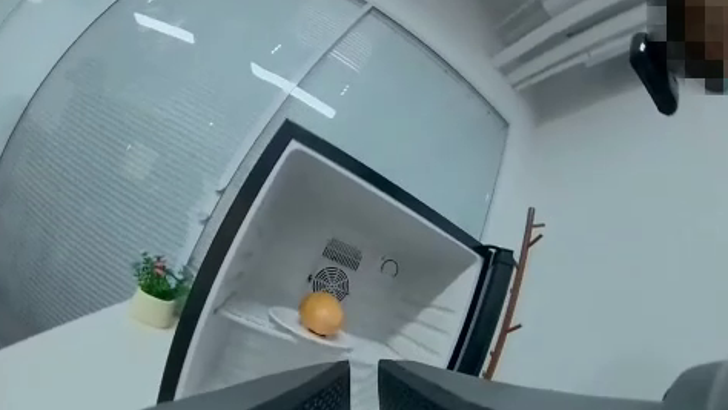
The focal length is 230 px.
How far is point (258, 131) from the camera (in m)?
0.692
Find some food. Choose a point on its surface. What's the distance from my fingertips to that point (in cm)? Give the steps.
Where the fingertips would meet: at (387, 347), depth ≈ 11.0 cm
Food: at (321, 315), depth ≈ 33.5 cm
Forward = object depth − fingertip depth = 33.5 − 11.0 = 22.5 cm
Right of the fingertips ≈ -8.3 cm
Down from the fingertips ≈ 5.9 cm
Straight-line distance = √(forward² + right² + down²) = √(22.5² + (-8.3)² + 5.9²) = 24.7 cm
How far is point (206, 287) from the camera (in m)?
0.221
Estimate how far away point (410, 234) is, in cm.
39.6
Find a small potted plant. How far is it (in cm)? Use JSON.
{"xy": [158, 294], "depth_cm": 46.0}
